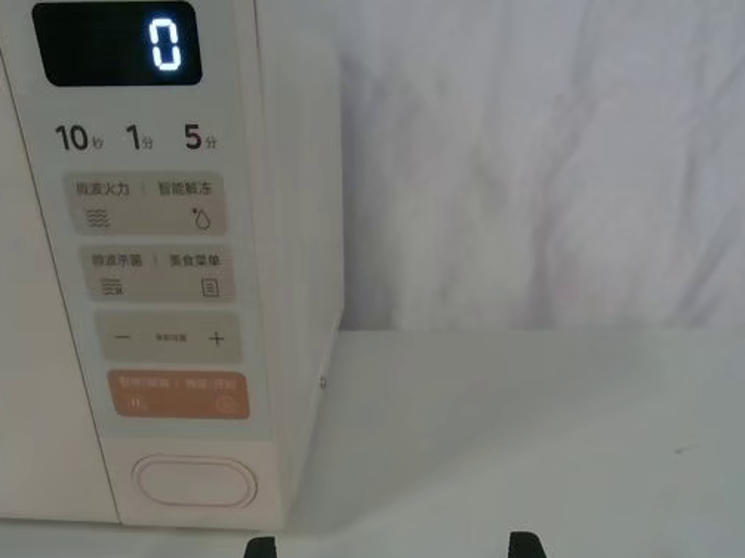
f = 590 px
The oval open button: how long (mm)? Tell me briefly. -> It comes to about 56mm.
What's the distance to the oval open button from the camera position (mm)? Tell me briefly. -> The camera is 265mm from the oval open button.
